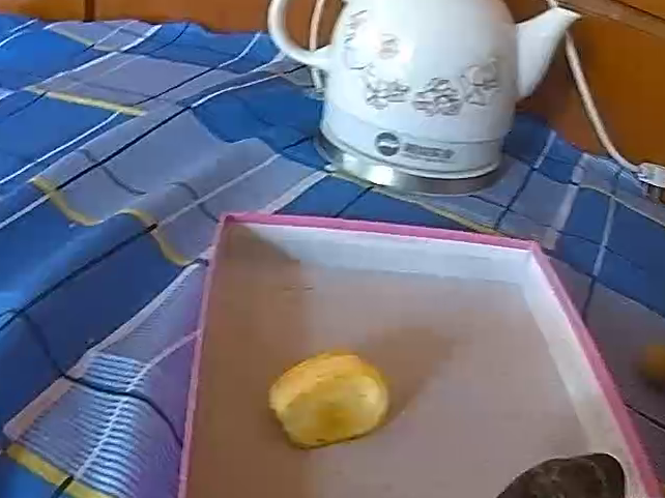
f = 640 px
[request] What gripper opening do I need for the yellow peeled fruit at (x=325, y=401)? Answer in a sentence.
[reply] From the image, the width of the yellow peeled fruit at (x=325, y=401) is estimated at 47 millimetres.
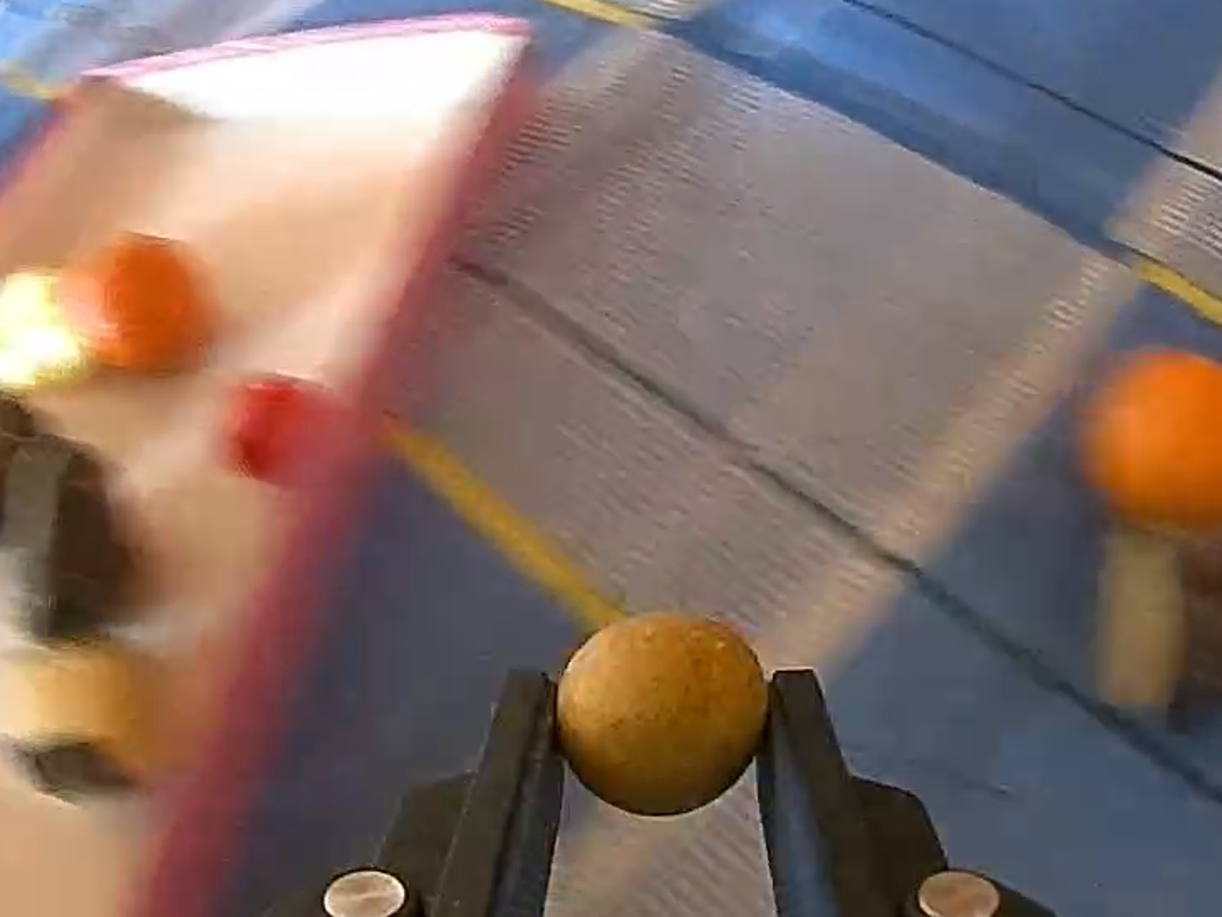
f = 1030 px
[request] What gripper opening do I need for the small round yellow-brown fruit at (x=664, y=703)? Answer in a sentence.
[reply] From the image, the width of the small round yellow-brown fruit at (x=664, y=703) is estimated at 23 millimetres.
